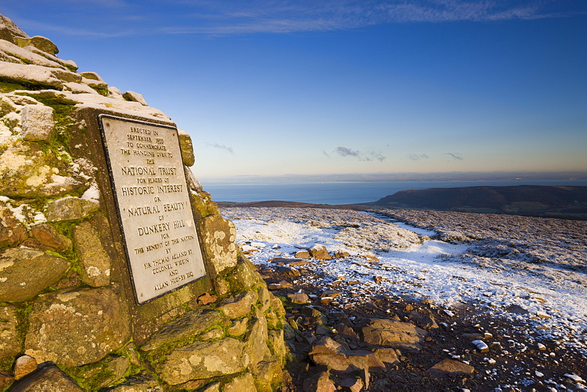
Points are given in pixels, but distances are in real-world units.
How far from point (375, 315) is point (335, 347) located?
2.38 m

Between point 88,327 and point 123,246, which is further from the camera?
point 123,246

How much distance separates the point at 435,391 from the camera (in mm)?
4324

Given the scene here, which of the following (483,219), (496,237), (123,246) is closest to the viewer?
(123,246)

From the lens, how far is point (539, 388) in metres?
4.56

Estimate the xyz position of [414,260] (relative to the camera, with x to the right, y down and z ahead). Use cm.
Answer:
(622, 331, 1418)

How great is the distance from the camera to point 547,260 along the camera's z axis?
1304cm

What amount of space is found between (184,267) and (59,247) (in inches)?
57.5

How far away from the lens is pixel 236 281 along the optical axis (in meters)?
4.61

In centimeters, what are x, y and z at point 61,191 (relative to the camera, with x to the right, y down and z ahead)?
(-265, -5, 314)

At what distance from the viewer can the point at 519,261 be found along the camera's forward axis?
13.4 meters

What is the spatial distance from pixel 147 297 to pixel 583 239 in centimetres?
2597

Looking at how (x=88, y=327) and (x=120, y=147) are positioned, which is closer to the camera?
(x=88, y=327)

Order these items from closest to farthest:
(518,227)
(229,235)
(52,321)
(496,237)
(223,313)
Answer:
1. (52,321)
2. (223,313)
3. (229,235)
4. (496,237)
5. (518,227)

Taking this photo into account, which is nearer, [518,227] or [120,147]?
[120,147]

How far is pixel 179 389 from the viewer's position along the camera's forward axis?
3.30 metres

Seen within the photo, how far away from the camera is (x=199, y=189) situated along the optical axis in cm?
496

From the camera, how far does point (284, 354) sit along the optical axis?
474cm

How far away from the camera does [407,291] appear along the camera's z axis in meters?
8.71

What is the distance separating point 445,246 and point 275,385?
1624 centimetres

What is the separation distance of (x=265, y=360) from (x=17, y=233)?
11.4 ft

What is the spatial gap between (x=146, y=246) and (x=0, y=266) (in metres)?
1.29

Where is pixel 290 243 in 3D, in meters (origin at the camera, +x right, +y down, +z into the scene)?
(-0.18, 2.66, 15.52)
